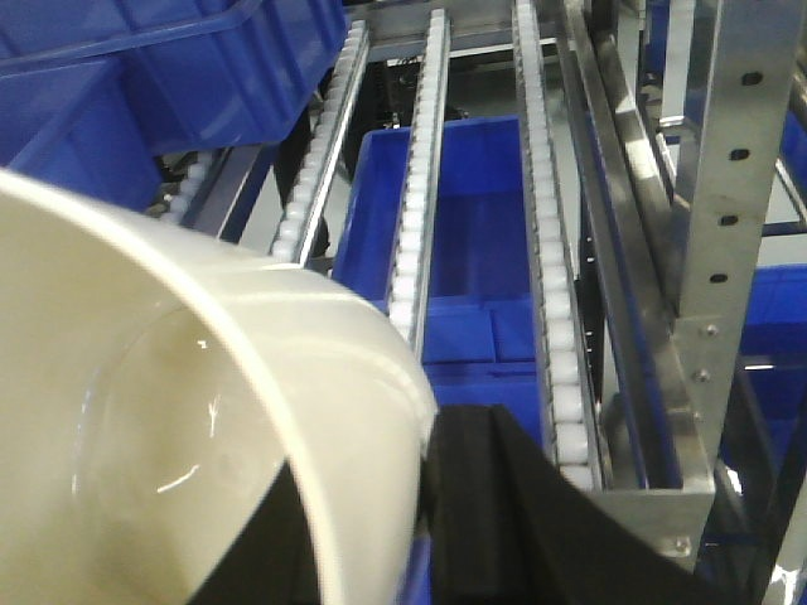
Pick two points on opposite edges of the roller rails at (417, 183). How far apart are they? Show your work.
Actual size ≈ 4.0 cm
Edge pixels: (404, 182), (437, 185)
Apparent size = √((437 − 404)² + (185 − 182)²) = 33 px
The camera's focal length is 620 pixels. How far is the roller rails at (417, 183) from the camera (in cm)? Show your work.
Distance from the camera = focal length × actual size ÷ apparent size = 620 × 4.0 ÷ 33 = 75.2 cm
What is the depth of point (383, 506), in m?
0.085
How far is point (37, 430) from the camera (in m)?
0.158
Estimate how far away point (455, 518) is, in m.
0.079
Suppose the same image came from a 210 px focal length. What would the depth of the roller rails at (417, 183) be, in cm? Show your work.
Distance from the camera = focal length × actual size ÷ apparent size = 210 × 4.0 ÷ 33 = 25.5 cm
